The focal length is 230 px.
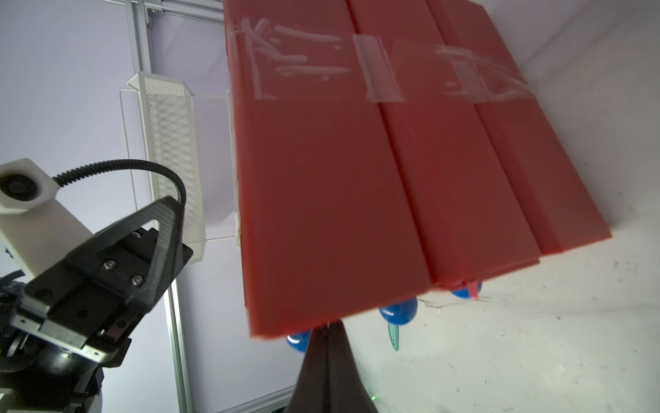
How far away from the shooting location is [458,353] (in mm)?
267

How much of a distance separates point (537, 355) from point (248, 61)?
290 mm

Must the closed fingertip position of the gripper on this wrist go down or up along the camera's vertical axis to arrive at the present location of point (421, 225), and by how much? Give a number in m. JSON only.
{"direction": "up", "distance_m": 0.041}

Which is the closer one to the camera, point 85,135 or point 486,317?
point 486,317

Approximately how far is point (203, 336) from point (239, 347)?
0.362ft

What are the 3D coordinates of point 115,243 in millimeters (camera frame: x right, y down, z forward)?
(-159, 29, 174)

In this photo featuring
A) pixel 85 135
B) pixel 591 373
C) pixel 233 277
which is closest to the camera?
pixel 591 373

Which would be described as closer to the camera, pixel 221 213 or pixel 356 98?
pixel 356 98

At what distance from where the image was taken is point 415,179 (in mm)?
103

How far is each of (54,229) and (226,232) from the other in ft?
1.441

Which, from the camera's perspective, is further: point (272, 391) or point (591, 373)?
point (272, 391)

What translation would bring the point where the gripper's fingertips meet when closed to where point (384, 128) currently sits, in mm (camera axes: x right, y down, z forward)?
(26, -81, 9)

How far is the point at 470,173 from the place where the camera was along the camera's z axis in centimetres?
11.2

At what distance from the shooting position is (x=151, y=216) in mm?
168

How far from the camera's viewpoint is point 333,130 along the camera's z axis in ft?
0.314

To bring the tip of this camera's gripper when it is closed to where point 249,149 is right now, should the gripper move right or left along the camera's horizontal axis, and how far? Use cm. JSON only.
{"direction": "left", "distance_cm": 2.9}

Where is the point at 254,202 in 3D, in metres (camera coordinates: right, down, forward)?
(-0.025, 0.000, 0.082)

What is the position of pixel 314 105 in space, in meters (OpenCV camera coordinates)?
(-0.005, -0.037, 0.096)

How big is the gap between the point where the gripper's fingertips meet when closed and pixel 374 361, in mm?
432

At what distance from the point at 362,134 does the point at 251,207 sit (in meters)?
0.054

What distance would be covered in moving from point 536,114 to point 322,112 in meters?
0.161

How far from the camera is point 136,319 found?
0.188 meters

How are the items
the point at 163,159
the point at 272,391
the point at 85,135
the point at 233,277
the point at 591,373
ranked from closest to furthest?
the point at 591,373
the point at 163,159
the point at 85,135
the point at 233,277
the point at 272,391

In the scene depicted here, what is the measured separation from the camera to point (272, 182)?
85mm

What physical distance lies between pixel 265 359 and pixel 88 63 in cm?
82.0

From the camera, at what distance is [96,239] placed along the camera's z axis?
0.540ft

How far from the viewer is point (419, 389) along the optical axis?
331mm
